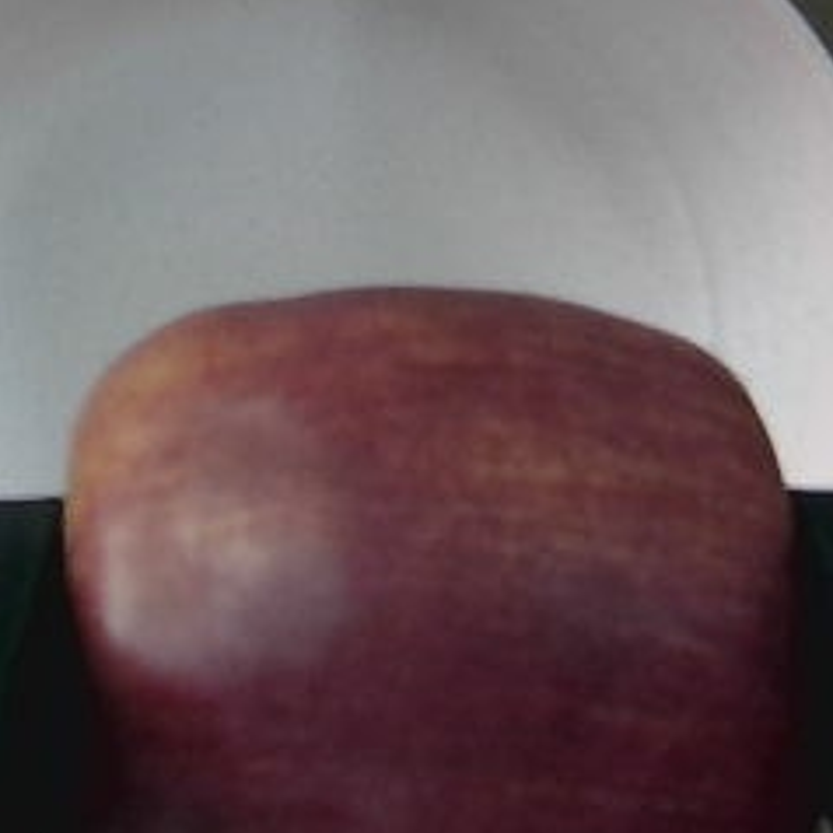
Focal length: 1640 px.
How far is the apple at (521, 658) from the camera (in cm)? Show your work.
Real span: about 5.8 cm
Edges: (89, 658), (792, 658)
Apparent span = 792 - 89 = 703 px
Distance = focal length * real span / apparent span = 1640 * 5.8 / 703 = 13.5 cm
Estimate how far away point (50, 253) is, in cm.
27.1
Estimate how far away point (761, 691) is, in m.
0.13
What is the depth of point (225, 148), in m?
0.27
